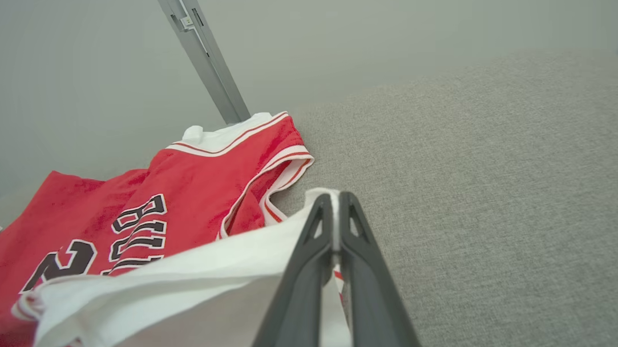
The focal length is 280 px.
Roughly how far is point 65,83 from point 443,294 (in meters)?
0.895

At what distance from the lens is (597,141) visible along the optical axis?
0.198 metres

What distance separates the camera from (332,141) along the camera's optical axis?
0.290 m

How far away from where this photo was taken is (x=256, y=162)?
27.4 centimetres

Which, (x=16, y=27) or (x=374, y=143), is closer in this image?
(x=374, y=143)

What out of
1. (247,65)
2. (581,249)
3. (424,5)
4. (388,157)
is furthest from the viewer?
(247,65)

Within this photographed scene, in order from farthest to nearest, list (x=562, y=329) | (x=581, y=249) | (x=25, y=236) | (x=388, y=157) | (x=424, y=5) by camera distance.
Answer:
(x=424, y=5) > (x=25, y=236) > (x=388, y=157) > (x=581, y=249) > (x=562, y=329)

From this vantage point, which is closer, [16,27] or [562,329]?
[562,329]

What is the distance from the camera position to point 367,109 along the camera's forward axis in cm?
32.9

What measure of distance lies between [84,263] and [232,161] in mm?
153

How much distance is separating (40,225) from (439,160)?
40.9cm

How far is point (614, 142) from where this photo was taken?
19.2 cm

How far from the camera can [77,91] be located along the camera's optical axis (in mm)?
702

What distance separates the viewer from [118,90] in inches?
27.56

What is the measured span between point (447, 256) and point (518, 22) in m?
0.693

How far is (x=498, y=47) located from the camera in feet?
2.051

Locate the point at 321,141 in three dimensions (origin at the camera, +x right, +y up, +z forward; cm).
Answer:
(1.4, 3.4, 29.6)

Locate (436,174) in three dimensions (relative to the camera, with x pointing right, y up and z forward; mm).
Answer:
(99, -1, 214)

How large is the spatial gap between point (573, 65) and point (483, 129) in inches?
6.84

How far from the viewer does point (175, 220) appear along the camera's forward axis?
0.828 feet

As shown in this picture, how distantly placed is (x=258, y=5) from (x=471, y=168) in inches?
21.91

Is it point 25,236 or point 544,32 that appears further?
point 544,32

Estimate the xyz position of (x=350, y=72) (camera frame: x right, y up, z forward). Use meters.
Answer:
(0.098, 0.239, 0.666)
